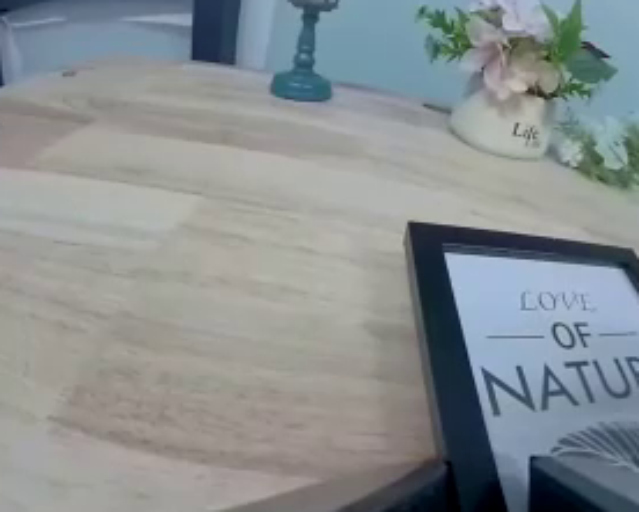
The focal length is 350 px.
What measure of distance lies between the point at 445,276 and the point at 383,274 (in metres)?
0.06

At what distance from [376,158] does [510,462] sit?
0.27 meters

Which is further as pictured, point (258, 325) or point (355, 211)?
point (355, 211)

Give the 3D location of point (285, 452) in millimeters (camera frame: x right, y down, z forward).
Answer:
(-16, 67, 117)

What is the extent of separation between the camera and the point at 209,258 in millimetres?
196

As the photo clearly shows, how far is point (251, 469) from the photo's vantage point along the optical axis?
114 millimetres

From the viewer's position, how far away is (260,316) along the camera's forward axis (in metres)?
0.17

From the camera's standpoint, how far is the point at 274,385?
0.14m

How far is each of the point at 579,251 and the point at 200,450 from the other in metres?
0.19

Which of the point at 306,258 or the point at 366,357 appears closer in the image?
the point at 366,357

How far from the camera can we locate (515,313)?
0.12m

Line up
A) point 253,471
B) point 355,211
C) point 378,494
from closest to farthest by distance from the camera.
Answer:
point 378,494 < point 253,471 < point 355,211

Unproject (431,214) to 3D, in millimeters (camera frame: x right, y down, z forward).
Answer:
(77, -31, 241)

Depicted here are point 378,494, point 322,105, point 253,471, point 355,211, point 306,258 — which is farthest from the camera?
point 322,105

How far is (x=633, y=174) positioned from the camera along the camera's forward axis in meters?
0.33

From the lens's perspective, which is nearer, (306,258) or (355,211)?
(306,258)

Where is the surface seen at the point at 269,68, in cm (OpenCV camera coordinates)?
(-15.1, -46.5, 89.2)

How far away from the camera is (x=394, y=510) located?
0.236 feet

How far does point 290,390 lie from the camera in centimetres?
13.7

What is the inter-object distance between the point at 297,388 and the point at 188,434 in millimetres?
43

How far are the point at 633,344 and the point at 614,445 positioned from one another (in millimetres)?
51

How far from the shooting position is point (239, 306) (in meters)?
0.17

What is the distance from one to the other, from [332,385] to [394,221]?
12.6 centimetres
